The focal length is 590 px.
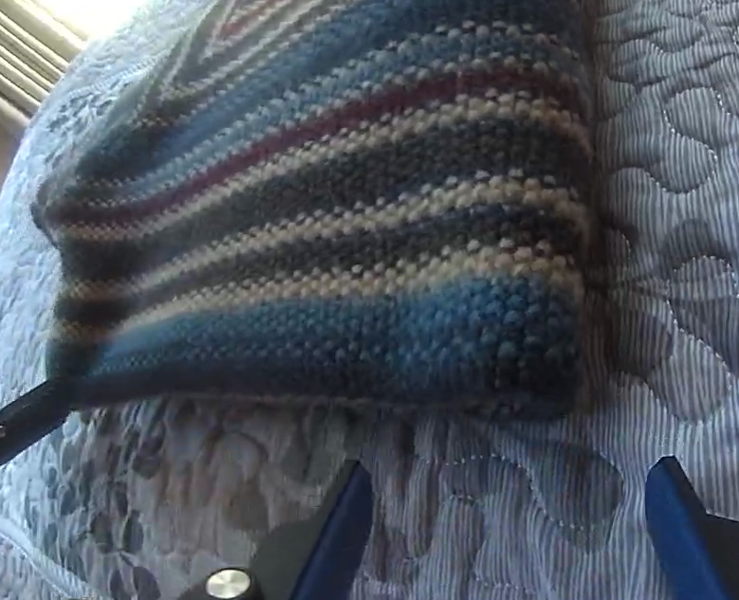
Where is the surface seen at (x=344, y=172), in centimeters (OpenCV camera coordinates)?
(-0.8, -3.7, 16.6)

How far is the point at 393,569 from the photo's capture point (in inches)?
6.22

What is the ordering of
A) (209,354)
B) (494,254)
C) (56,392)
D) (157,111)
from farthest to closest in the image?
(157,111) > (56,392) > (209,354) > (494,254)

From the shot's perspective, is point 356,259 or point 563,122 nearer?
point 563,122

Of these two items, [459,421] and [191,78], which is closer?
[459,421]

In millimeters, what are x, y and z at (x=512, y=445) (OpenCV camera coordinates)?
(38, 39, 151)

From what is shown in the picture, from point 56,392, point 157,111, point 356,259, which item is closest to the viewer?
point 356,259

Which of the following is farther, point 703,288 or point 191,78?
point 191,78

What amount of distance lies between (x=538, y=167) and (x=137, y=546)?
9.17 inches

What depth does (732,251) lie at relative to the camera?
0.413ft

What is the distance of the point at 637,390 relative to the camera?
0.431ft

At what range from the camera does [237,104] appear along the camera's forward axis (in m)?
0.227

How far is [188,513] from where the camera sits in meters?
0.222

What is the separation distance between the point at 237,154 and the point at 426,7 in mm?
90

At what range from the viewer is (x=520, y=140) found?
133mm

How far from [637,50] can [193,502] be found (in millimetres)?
245

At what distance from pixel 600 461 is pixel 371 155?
4.02 inches

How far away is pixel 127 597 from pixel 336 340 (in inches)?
7.18

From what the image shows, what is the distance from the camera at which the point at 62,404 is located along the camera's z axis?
0.247 m

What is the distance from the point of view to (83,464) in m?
0.294

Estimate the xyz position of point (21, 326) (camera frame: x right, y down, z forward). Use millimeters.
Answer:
(-325, 20, 468)

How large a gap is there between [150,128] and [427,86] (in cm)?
17.6

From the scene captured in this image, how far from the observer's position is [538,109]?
5.33 inches
